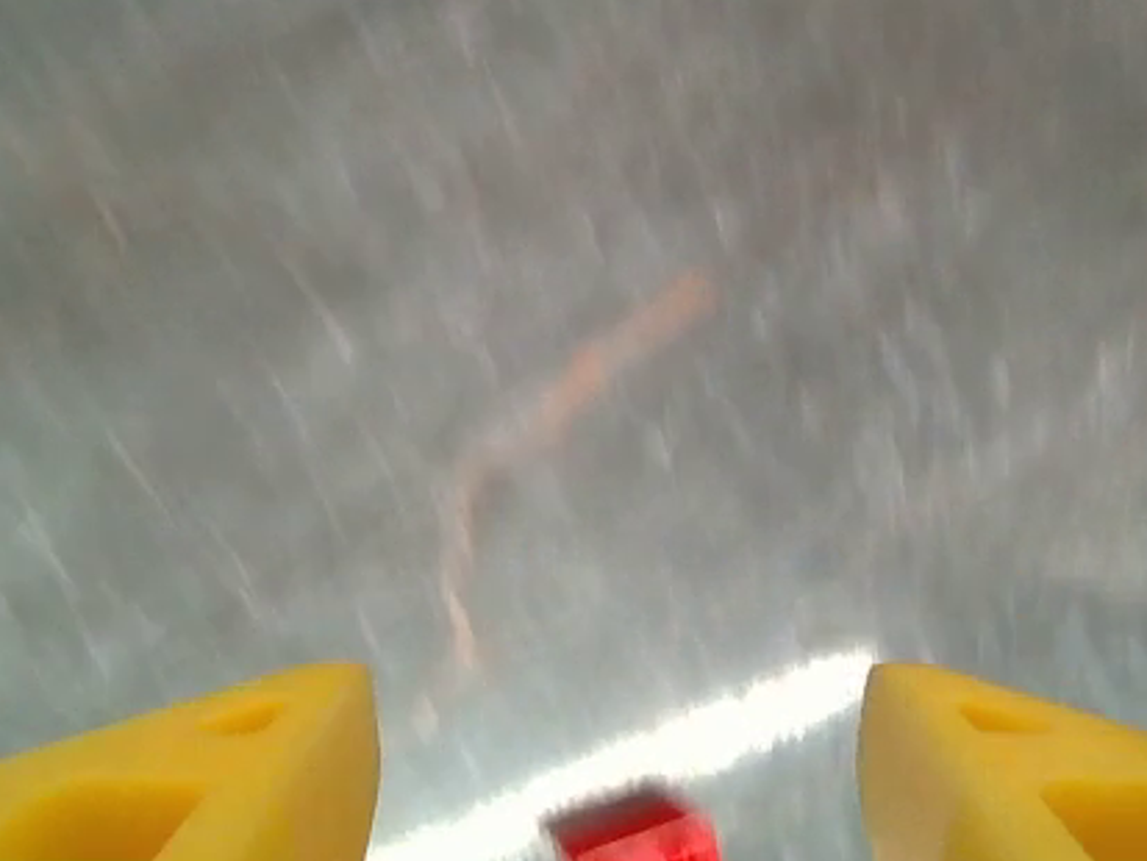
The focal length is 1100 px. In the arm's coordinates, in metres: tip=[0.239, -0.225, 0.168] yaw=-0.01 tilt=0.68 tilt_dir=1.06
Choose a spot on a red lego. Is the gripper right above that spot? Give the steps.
Red lego: pixel (637, 856)
Going straight down, the gripper lands at: (370, 562)
Gap right in the image ≈ 0.056 m
Gap up in the image ≈ -0.064 m
Image right, in the arm's axes = (cos(yaw), sin(yaw)) = (cos(-0.01), sin(-0.01)) = (1.000, -0.010)
Image up, in the arm's axes = (-sin(yaw), cos(yaw)) = (0.010, 1.000)
Move = gap right * image right + gap up * image up = 0.056 * (1.000, -0.010) + (-0.064) * (0.010, 1.000) = (0.055, -0.065) m
Target = tip + move = (0.239, -0.225) + (0.055, -0.065) = (0.294, -0.290) m
Distance to move = sqrt(0.055^2 + (-0.065)^2) = 0.085 m
Lined up (within 0.02 m)? 0.085 >= 0.02, so no
